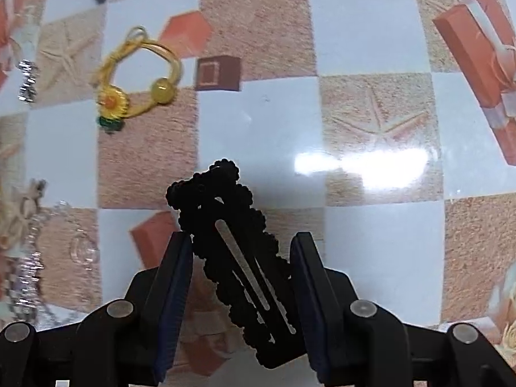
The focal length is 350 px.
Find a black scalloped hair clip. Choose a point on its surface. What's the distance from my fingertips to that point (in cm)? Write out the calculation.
Where the fingertips would meet: pixel (242, 252), depth ≈ 12.9 cm
Black scalloped hair clip: pixel (235, 257), depth ≈ 12.1 cm
Ahead = object depth - fingertip depth = 12.1 - 12.9 = -0.8 cm
Right of the fingertips ≈ -0.3 cm
Down from the fingertips ≈ -0.1 cm
Straight-line distance = √(ahead² + right² + down²) = √((-0.8)² + (-0.3)² + (-0.1)²) = 0.9 cm
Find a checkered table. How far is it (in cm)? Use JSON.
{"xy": [363, 41], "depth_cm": 17.0}
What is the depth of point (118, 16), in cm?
20.3
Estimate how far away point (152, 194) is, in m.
0.185
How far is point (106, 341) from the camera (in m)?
0.061
